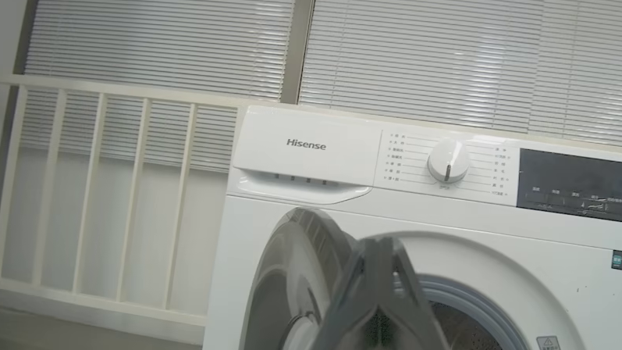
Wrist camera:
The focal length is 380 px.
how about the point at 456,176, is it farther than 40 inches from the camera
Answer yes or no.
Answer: No
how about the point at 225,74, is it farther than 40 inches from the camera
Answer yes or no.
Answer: Yes
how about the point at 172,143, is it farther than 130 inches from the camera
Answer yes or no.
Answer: No
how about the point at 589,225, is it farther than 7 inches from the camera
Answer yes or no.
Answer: Yes
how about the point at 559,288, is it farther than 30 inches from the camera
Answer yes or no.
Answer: No
